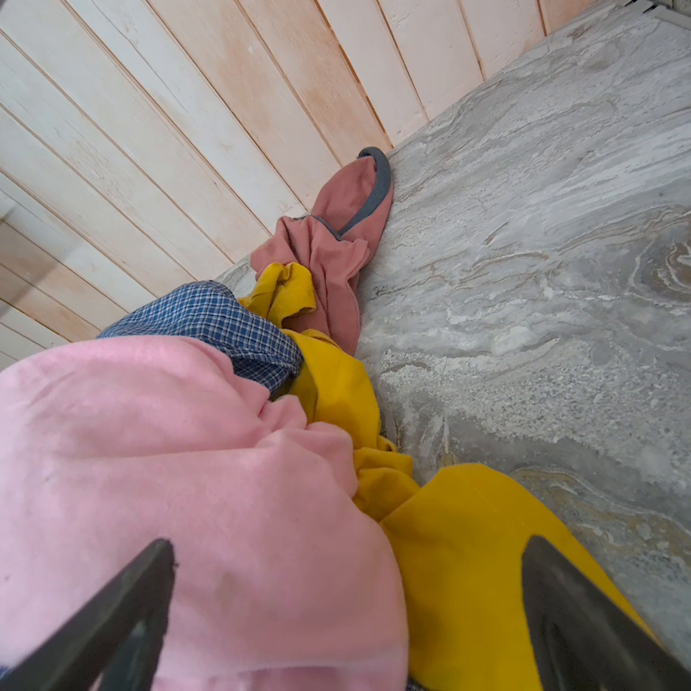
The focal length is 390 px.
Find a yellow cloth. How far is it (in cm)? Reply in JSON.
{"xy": [459, 526], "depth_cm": 18.0}
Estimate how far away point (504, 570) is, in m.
0.163
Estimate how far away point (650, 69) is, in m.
0.286
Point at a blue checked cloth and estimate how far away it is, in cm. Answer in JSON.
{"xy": [201, 312], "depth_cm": 23.4}
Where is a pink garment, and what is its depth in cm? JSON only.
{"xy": [117, 444], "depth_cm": 15.0}
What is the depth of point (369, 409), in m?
0.244
